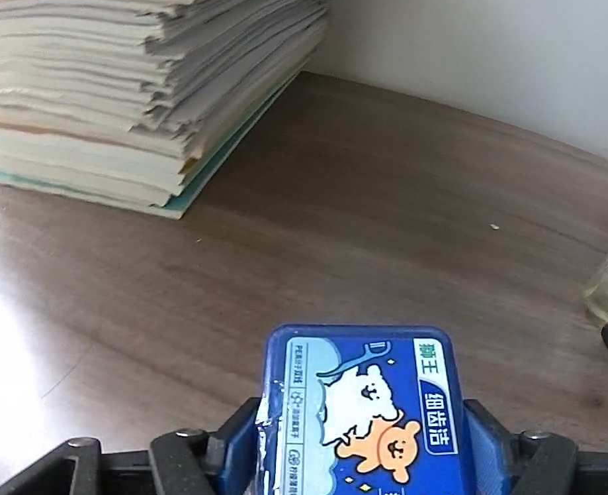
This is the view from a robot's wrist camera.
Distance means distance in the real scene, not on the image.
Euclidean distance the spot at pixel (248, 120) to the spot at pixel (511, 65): 25.4 cm.
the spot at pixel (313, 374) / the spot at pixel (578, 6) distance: 42.4 cm.
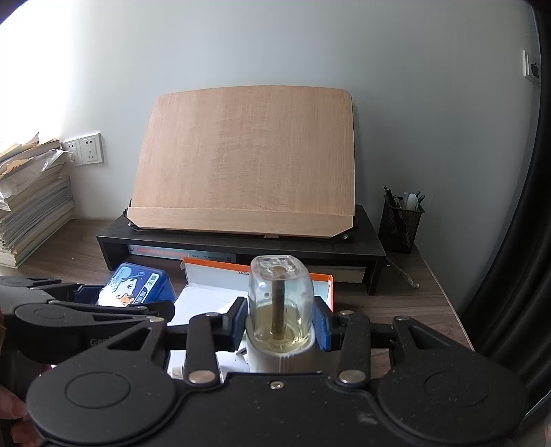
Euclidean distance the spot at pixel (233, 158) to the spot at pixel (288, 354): 35.8 cm.
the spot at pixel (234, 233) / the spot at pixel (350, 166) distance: 21.3 cm.
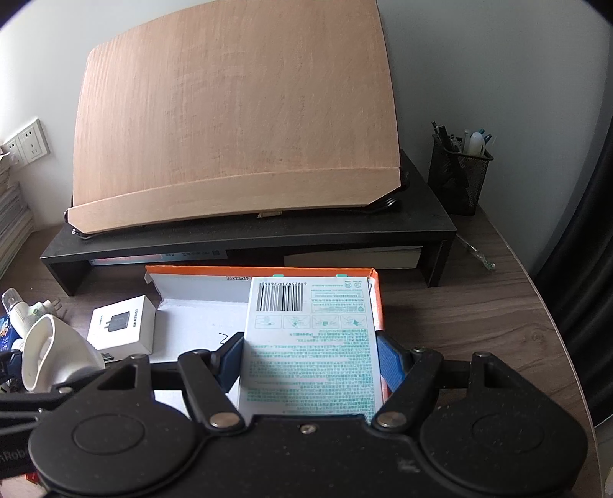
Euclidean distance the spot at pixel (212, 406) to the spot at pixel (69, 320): 36.2 cm.
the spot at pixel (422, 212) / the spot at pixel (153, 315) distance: 29.0 cm.
